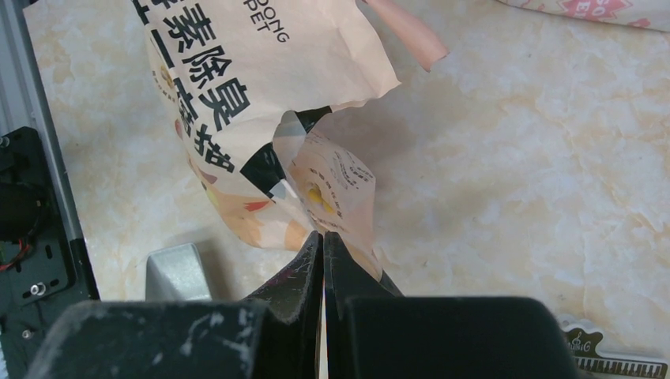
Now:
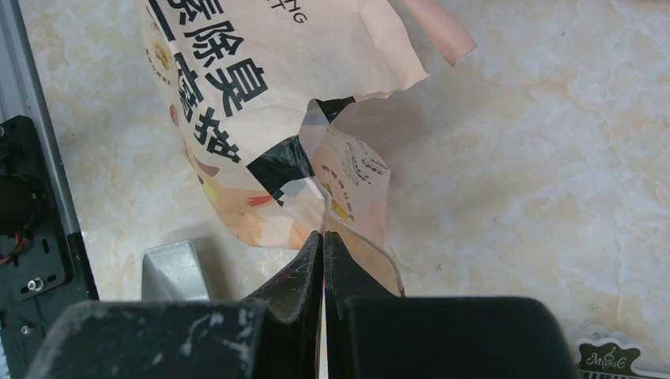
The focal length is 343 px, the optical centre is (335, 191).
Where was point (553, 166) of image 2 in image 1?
[524, 172]
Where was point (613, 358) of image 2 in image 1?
[580, 342]
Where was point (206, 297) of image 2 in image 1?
[208, 297]
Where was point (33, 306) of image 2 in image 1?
[35, 311]
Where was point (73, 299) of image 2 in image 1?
[74, 301]
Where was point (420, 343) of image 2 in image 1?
on the gripper
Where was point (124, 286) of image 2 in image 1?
[126, 289]
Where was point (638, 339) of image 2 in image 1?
[601, 325]
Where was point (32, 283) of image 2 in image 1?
[35, 287]
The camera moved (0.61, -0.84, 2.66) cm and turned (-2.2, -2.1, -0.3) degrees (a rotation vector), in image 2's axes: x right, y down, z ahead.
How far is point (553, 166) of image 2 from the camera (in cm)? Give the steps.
In image 1: (524, 172)
Lens distortion: small
Without the rotation = (524, 172) rotated by (2.2, 2.1, 0.3) degrees = (541, 159)
Parallax in x = 541 − 553 = -12 px
Pixels from centre = 541 − 335 = 206 px
Depth = (focal length × move right − pixels from centre × move ahead) ÷ parallax = (343 × 0.61 − 206 × 2.66) ÷ (-12) = (209.23 − 547.96) ÷ (-12) = -338.73 ÷ (-12) = 28.2 cm
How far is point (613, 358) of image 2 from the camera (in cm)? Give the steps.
In image 1: (580, 342)
Lens distortion: small
Without the rotation = (580, 342) rotated by (2.2, 2.1, 0.3) degrees = (594, 332)
Parallax in y = 332 − 358 = -26 px
Pixels from centre = 332 − 191 = 141 px
Depth = (focal length × move down − pixels from centre × move ahead) ÷ parallax = (343 × (-0.84) − 141 × 2.66) ÷ (-26) = (-288.12 − 375.06) ÷ (-26) = -663.18 ÷ (-26) = 25.5 cm
